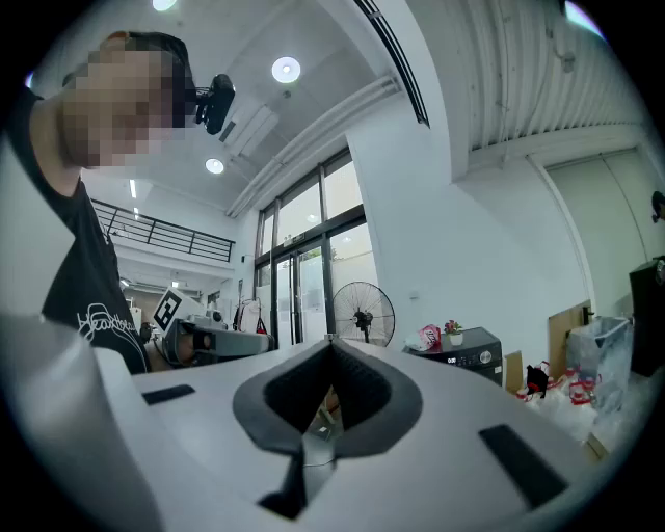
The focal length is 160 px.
Q: Work out how far point x=230, y=208 is from the camera's viewpoint.
A: 4.48 m.
Q: What's the distance to point x=353, y=263 from the camera position?
A: 2.44 m.
Q: distance point x=230, y=208 and point x=270, y=150
A: 2.33 m.
Q: Is the camera more than 1.5 m away from point x=256, y=165? (yes/no)
A: Yes.
